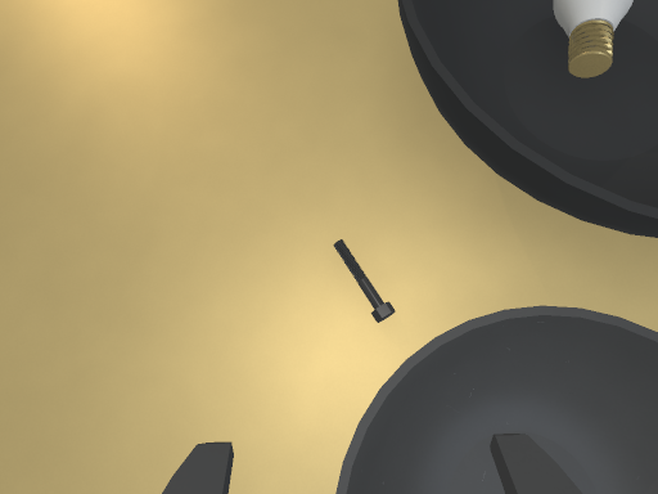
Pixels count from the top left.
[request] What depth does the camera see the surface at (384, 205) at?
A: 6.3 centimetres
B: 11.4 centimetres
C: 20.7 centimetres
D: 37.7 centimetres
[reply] C: 20.7 centimetres
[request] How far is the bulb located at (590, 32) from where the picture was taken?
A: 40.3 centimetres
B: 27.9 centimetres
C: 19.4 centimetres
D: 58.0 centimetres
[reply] C: 19.4 centimetres
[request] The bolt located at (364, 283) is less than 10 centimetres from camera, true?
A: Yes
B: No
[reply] B: No
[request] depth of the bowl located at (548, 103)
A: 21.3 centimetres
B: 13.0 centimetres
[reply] A: 21.3 centimetres
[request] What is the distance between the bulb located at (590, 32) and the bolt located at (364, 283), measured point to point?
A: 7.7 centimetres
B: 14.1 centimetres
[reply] B: 14.1 centimetres
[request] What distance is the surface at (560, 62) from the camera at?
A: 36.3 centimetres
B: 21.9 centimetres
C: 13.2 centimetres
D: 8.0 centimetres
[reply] B: 21.9 centimetres
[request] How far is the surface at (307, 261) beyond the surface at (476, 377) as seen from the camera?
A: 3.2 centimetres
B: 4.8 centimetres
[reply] A: 3.2 centimetres
